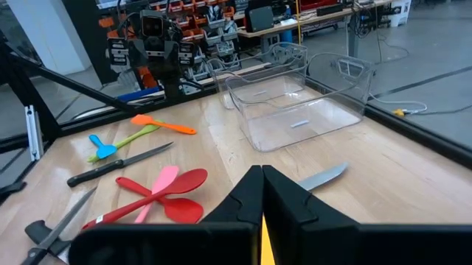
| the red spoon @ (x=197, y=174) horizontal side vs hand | Left |
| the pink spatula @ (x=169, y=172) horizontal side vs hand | Left |
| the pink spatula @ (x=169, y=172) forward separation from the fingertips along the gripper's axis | 27.0cm |
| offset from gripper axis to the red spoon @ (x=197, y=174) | 7.3cm left; 13.3cm down |
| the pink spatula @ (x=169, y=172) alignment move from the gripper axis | 12.8cm left; 15.4cm down |
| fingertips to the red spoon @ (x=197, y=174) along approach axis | 23.0cm |
